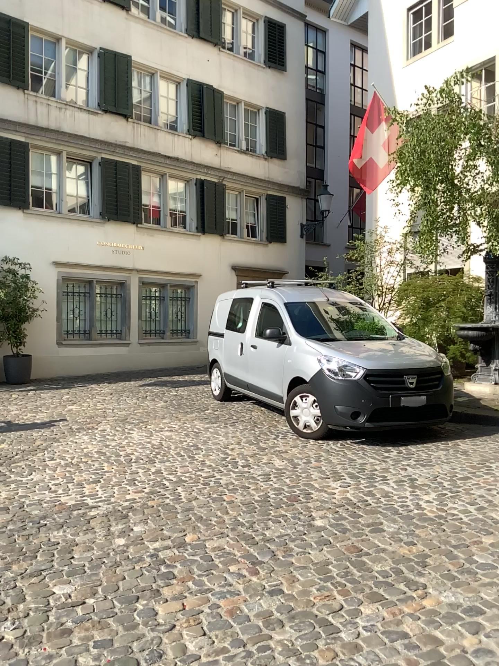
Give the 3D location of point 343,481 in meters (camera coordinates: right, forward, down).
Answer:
(0.74, 4.40, 1.20)

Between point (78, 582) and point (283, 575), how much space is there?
108 cm

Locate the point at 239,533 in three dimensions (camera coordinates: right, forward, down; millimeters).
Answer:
(-72, 3453, 1262)

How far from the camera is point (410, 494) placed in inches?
159

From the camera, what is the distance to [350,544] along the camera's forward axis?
128 inches

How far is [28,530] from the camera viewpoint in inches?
141

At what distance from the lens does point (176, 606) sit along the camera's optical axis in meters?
2.65

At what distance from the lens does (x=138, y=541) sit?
3.39 m

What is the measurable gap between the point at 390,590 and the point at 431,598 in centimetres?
20

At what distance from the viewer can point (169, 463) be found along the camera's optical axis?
16.3 feet

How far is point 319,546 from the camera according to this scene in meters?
3.23

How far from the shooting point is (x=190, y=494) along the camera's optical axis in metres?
4.18

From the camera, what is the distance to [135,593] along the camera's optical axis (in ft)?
9.12

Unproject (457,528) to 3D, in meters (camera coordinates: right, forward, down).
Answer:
(1.28, 3.41, 1.22)
